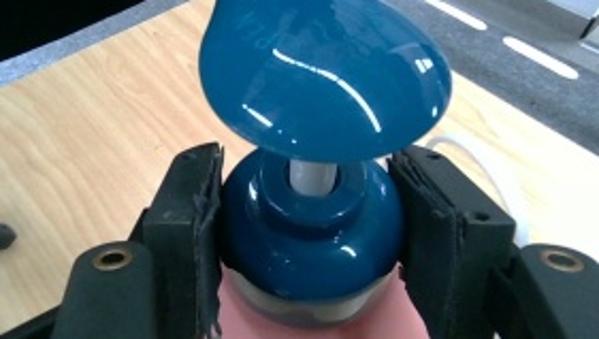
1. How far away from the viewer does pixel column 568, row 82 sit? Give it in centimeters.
~138.9 centimeters.
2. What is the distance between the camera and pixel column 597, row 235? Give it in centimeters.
~37.9 centimeters.
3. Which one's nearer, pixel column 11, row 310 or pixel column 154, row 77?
Pixel column 11, row 310.
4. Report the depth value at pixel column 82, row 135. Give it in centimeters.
~42.3 centimeters.
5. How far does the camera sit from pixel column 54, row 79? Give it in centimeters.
~47.0 centimeters.
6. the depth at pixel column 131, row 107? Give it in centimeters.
~44.7 centimeters.
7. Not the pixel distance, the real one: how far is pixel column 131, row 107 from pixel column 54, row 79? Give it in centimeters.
~10.1 centimeters.
